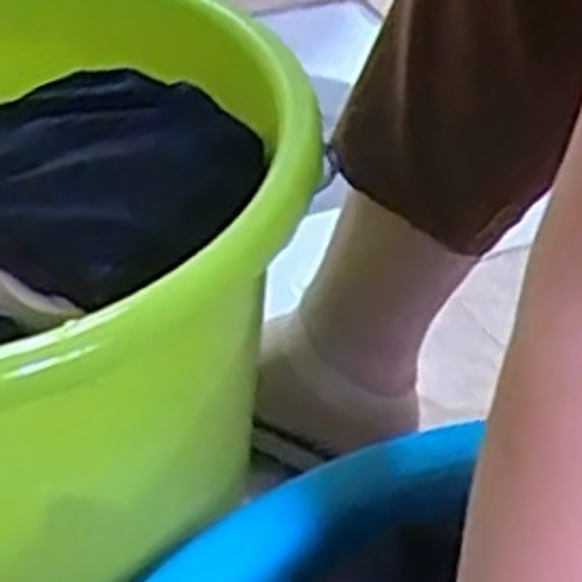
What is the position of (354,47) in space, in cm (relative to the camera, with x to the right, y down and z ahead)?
(6.7, -25.7, 124.0)

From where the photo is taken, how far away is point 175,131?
49.5 cm

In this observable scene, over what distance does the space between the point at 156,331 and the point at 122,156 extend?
0.111m

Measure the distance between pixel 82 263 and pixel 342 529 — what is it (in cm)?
15.0

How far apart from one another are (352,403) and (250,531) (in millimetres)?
209

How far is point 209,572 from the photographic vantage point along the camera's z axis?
1.554 feet

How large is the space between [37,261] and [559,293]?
0.219 meters

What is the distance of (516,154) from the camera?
55.9cm

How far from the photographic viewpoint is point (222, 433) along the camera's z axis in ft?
1.645

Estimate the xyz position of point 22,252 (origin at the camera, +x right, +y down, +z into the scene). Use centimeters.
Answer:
(-10.7, -1.6, 47.4)

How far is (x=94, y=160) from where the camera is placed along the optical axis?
479 millimetres

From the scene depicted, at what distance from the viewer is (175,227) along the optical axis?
0.480 m

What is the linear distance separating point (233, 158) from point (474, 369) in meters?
0.374

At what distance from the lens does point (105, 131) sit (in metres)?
0.485

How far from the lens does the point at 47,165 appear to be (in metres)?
0.478

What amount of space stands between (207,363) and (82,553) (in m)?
0.095

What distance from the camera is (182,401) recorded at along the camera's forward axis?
0.451 metres

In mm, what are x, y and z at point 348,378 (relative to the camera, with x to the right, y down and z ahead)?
(32, 48, 668)
